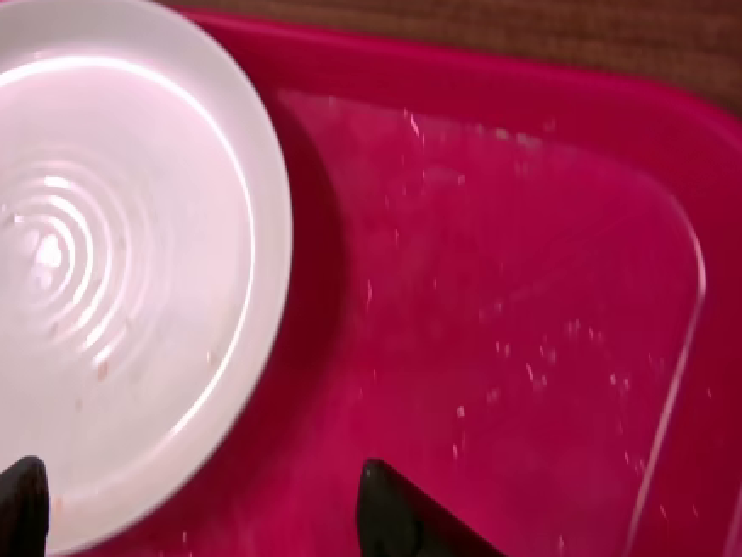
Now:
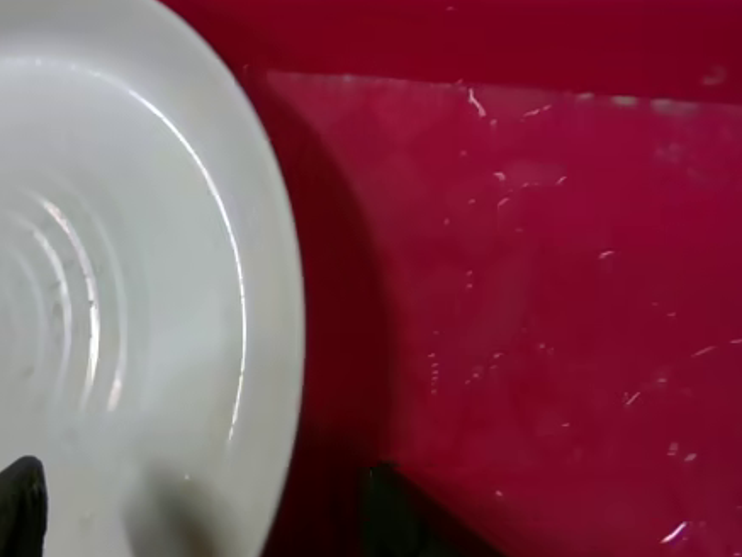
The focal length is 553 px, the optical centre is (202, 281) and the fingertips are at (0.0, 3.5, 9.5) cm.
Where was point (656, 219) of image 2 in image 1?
[512, 209]
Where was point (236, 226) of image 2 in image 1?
[253, 200]
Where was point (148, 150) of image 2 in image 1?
[193, 140]
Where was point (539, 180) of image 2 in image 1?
[447, 179]
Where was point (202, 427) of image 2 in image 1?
[207, 343]
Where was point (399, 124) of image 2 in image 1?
[364, 135]
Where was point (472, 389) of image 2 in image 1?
[391, 306]
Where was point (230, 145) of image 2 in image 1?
[251, 142]
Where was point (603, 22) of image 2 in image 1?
[488, 85]
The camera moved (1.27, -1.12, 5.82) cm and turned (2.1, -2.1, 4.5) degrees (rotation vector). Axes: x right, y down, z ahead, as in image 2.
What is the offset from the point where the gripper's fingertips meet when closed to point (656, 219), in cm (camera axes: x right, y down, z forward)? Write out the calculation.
Same point in image 1: (512, 209)
Lens distortion: small
Corrected for the turn = (512, 209) rotated by (-2.1, 2.1, -4.5) degrees = (532, 203)
Parallax in x = 532 - 656 = -124 px
Pixels from centre = 532 - 202 = 330 px
Depth = (focal length · move right - pixels from centre · move ahead) / parallax = (553 · 1.27 - 330 · 5.82) / (-124) = (702.31 - 1920.6) / (-124) = -1218.29 / (-124) = 9.8 cm
Right of the camera = (x - centre x) · depth / focal length = (656 - 202) · 9.8 / 553 = 8.0 cm
Down from the camera = (y - centre y) · depth / focal length = (219 - 281) · 9.8 / 553 = -1.1 cm
Offset = (right, down, depth) - fingertips = (8.0, -1.1, 9.8) - (0.0, 3.5, 9.5) = (8.0, -4.6, 0.3) cm
Between the fingers? no
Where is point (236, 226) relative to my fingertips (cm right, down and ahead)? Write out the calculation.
Same point in image 1: (253, 200)
Lens distortion: small
Corrected for the turn = (253, 200) rotated by (-2.1, 2.1, -4.5) degrees = (267, 216)
Parallax in x = 267 - 236 = 31 px
Pixels from centre = 267 - 202 = 65 px
Depth = (focal length · move right - pixels from centre · move ahead) / parallax = (553 · 1.27 - 65 · 5.82) / 31 = (702.31 - 378.3) / 31 = 324.01 / 31 = 10.5 cm
Right of the camera = (x - centre x) · depth / focal length = (236 - 202) · 10.5 / 553 = 0.6 cm
Down from the camera = (y - centre y) · depth / focal length = (226 - 281) · 10.5 / 553 = -1.0 cm
Offset = (right, down, depth) - fingertips = (0.6, -1.0, 10.5) - (0.0, 3.5, 9.5) = (0.6, -4.5, 1.0) cm
Between the fingers? no
